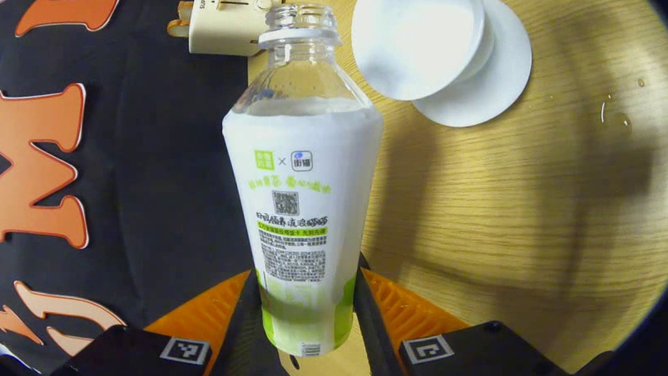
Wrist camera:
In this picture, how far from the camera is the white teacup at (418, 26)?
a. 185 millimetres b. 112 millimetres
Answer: b
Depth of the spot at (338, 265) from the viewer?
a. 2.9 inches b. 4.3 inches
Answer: b
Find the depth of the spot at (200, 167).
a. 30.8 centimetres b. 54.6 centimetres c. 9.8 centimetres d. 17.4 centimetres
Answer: b
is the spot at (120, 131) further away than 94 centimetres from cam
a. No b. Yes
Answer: a
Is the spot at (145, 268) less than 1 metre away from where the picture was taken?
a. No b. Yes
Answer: b
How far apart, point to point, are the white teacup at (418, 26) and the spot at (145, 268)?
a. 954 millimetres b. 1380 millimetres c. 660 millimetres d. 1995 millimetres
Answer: c
